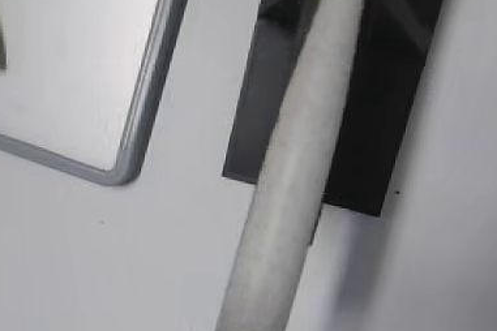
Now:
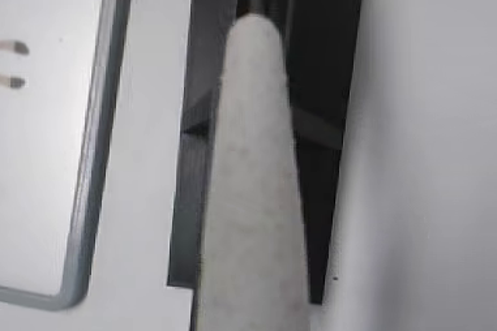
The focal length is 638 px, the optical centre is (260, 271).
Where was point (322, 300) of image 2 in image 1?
[381, 212]
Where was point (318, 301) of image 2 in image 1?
[377, 213]
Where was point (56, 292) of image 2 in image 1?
[110, 168]
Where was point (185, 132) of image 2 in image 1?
[264, 15]
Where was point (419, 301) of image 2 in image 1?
[479, 229]
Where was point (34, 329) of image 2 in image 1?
[84, 204]
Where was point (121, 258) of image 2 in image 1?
[179, 143]
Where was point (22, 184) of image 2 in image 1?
[88, 50]
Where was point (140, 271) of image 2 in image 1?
[196, 160]
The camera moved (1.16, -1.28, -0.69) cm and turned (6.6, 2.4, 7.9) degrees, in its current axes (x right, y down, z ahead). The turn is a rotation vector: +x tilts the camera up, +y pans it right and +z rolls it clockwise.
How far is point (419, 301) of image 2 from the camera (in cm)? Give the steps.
Match in image 1: (479, 229)
Lens distortion: small
Corrected for the turn = (479, 229) rotated by (-6.6, -2.4, -7.9) degrees = (446, 275)
Shift in x = 446 − 419 = 27 px
Pixels from centre = 446 − 260 = 186 px
Depth = (focal length × move right − pixels from centre × move ahead) ÷ shift = (638 × 1.16 − 186 × (-0.69)) ÷ 27 = (740.08 − (-128.34)) ÷ 27 = 868.42 ÷ 27 = 32.2 cm
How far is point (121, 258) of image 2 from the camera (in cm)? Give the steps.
Match in image 1: (179, 143)
Lens distortion: small
Corrected for the turn = (179, 143) rotated by (-6.6, -2.4, -7.9) degrees = (141, 231)
Shift in y = 231 − 258 = -27 px
Pixels from centre = 231 − 271 = -40 px
Depth = (focal length × move down − pixels from centre × move ahead) ÷ shift = (638 × (-1.28) − (-40) × (-0.69)) ÷ (-27) = (-816.64 − 27.6) ÷ (-27) = -844.24 ÷ (-27) = 31.3 cm
